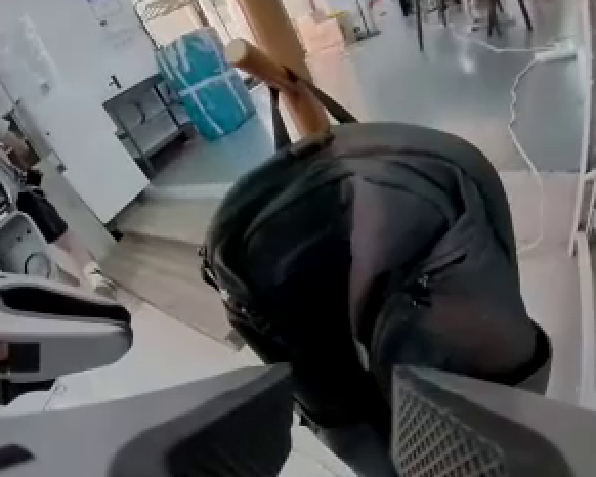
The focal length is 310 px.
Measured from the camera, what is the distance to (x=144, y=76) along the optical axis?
276.2cm

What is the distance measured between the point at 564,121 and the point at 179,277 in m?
1.87

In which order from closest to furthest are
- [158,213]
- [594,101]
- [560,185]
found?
1. [594,101]
2. [560,185]
3. [158,213]

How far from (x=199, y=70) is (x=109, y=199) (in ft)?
4.20

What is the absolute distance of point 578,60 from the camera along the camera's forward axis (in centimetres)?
106.9

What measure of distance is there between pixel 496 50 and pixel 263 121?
1828mm

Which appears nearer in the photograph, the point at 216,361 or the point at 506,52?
the point at 216,361

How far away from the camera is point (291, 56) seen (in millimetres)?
229

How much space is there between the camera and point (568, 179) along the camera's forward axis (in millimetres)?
662

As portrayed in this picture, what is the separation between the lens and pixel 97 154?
229.1cm

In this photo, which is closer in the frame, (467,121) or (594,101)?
(594,101)

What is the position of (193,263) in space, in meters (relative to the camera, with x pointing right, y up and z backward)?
(-0.558, -0.133, -1.636)

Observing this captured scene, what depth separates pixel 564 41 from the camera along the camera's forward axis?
4.220ft

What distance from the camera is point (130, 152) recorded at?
2591 mm

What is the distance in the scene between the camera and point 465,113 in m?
1.15

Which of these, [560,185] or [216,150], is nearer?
[560,185]

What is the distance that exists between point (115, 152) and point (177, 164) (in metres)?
0.53

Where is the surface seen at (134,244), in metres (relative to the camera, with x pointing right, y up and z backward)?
(-1.263, -0.056, -2.290)

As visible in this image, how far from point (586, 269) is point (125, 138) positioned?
3.18 m

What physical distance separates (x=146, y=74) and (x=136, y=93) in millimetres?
266

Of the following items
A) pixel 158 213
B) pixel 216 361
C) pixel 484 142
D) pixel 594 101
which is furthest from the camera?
pixel 158 213

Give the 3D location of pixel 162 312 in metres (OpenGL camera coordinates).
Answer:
(-0.716, -0.389, -1.583)

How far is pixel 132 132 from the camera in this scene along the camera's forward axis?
2672 mm
